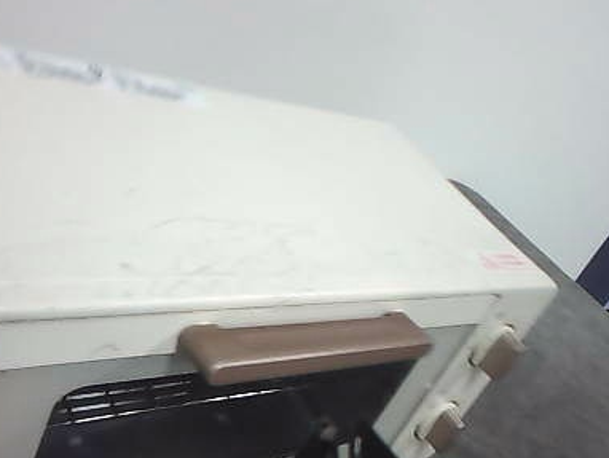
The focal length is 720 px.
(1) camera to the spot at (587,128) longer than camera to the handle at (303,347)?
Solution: yes
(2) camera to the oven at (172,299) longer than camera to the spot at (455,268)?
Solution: no
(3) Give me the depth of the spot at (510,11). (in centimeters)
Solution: around 105.9 cm
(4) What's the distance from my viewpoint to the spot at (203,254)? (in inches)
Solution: around 12.7 in
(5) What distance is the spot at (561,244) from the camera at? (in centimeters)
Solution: around 164.2 cm
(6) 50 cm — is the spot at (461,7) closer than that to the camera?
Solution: no
